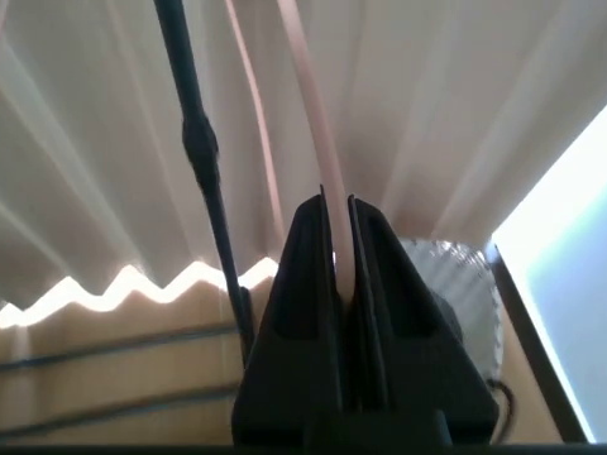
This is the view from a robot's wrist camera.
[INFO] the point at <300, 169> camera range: 93 centimeters
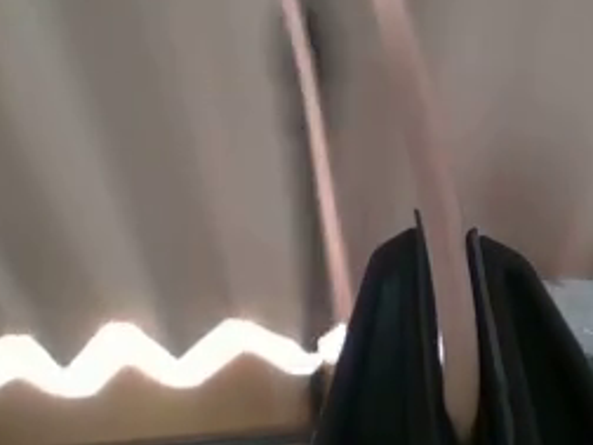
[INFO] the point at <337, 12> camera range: 78 centimeters
